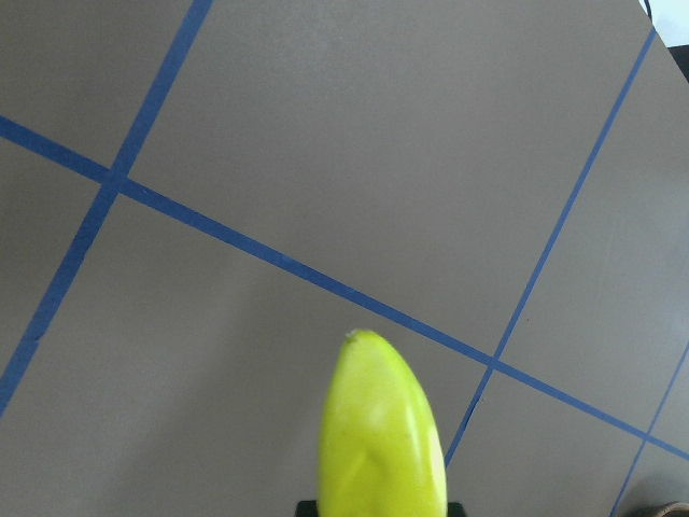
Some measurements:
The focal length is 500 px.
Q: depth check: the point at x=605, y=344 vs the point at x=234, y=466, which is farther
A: The point at x=605, y=344.
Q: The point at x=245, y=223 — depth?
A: 13.6 inches.
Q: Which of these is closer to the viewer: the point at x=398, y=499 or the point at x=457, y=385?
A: The point at x=398, y=499.
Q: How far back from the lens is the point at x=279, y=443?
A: 15.7 inches.
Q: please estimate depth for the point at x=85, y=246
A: 11.7 inches.
